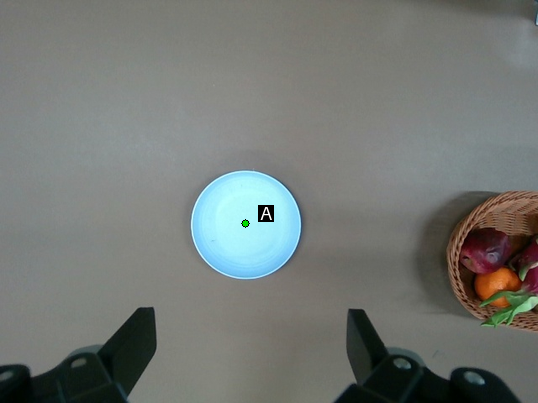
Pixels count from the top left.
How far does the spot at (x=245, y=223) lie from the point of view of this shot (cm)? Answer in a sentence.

It's 60.5 cm away.

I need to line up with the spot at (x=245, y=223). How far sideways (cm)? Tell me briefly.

3.8 cm to the left, roughly.

